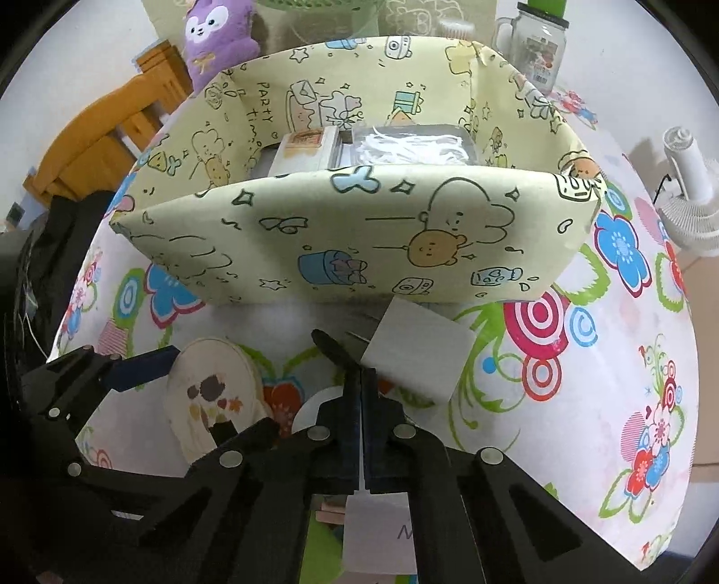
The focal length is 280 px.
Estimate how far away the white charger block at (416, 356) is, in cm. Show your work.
Real span ≈ 3.8 cm
Edge pixels: (402, 387), (437, 313)
Apparent span = √((437 − 402)² + (387 − 313)²) = 82 px
Distance from the camera = focal length × real span / apparent span = 280 × 3.8 / 82 = 13.0 cm
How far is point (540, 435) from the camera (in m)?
0.121
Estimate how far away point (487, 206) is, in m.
0.069
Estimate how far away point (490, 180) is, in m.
0.062
